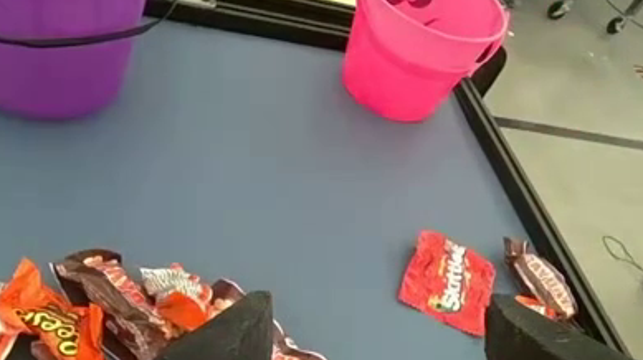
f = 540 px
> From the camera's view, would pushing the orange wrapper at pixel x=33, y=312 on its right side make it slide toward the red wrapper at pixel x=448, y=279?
no
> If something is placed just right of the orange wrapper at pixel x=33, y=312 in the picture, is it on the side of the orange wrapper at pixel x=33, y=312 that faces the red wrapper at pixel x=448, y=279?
yes
